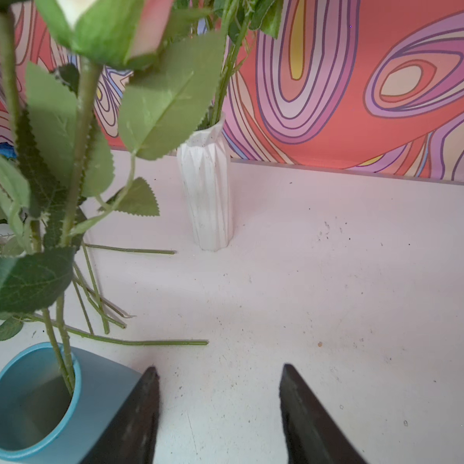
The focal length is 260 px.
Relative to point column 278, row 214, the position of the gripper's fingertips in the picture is lower.
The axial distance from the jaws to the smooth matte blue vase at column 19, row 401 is 0.072 m.
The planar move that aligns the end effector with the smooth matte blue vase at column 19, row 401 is 0.168 m to the left and 0.130 m down.
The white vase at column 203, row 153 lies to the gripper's left.
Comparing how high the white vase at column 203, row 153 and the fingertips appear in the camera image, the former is higher.
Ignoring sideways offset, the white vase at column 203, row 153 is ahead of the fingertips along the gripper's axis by 0.305 m.
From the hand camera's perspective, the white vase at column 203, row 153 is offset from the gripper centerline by 0.017 m up.
